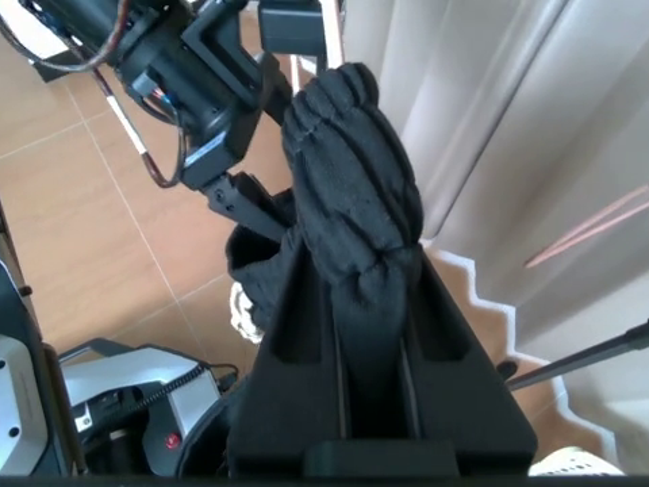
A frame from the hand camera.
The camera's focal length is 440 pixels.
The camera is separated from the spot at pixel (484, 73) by 93.6 centimeters.
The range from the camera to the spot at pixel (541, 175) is 96.4 centimeters.
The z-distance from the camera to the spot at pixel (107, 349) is 101.8 centimeters.
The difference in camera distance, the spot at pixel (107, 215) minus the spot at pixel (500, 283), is 20.0 centimeters.
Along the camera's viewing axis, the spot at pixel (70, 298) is 129.4 centimeters out.
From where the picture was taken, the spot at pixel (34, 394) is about 38.0 centimeters away.
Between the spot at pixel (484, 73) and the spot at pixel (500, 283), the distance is 58.3 centimeters.
